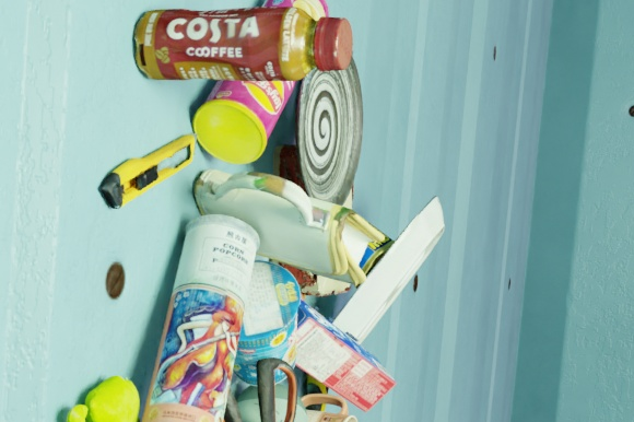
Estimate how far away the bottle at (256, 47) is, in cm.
80.8
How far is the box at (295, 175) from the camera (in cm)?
113.2
